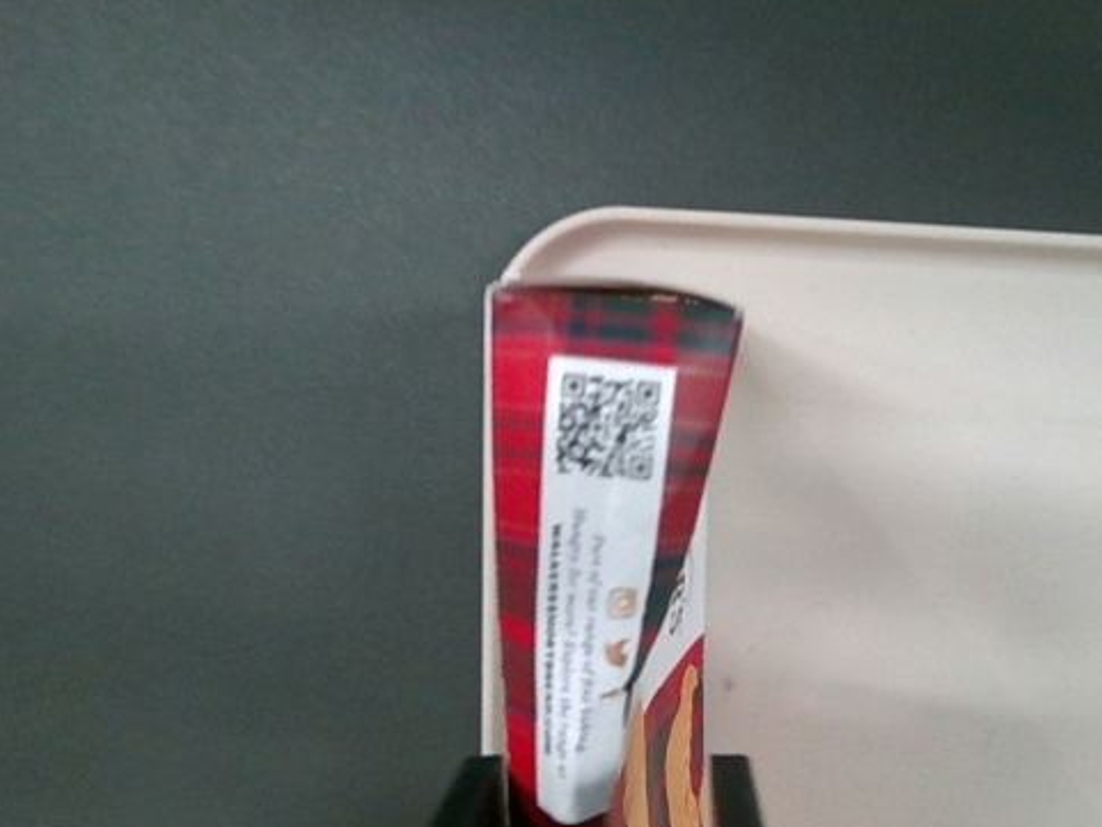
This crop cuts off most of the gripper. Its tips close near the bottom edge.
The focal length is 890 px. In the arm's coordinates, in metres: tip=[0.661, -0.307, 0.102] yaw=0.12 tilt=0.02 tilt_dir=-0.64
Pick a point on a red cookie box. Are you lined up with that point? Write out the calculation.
Red cookie box: at (608, 518)
Where the gripper would land: (598, 791)
Gap right in the picture ≈ 0.005 m
Gap up in the picture ≈ 0.055 m
Picture right, in the arm's axes = (cos(yaw), sin(yaw)) = (cos(0.12), sin(0.12)) = (0.993, 0.120)
Picture up, in the arm's axes = (-sin(yaw), cos(yaw)) = (-0.120, 0.993)
Move = gap right × picture right + gap up × picture up = 0.005 × (0.993, 0.120) + 0.055 × (-0.120, 0.993) = (-0.002, 0.055) m
Target = tip + move = (0.661, -0.307) + (-0.002, 0.055) = (0.659, -0.252) m
Length of the move = √((-0.002)² + 0.055²) = 0.055 m
Lined up (within 0.02 m)? 0.055 ≥ 0.02, so no
